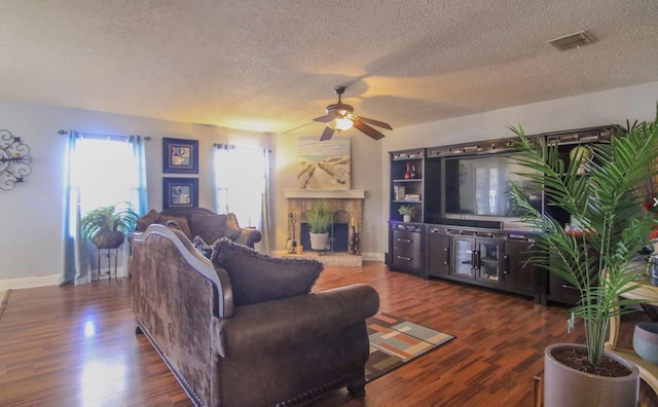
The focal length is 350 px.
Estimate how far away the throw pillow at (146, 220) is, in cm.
471.3
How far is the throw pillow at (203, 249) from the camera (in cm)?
206.6
